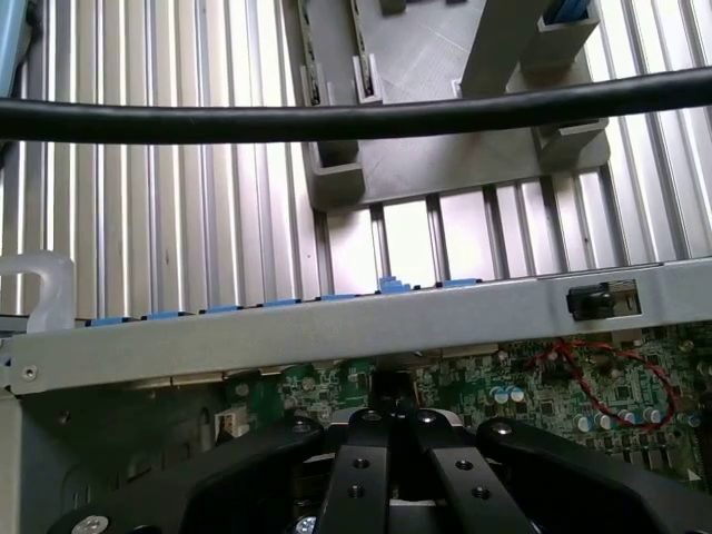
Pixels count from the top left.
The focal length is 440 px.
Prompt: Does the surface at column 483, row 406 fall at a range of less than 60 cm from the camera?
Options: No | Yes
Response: Yes

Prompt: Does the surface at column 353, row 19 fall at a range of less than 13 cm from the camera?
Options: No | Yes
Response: No

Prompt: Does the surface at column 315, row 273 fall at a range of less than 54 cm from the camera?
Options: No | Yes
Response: Yes

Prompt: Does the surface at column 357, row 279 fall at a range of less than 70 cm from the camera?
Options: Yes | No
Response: Yes

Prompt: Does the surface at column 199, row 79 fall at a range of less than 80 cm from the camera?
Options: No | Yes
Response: Yes

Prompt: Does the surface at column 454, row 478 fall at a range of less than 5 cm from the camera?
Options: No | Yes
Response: No

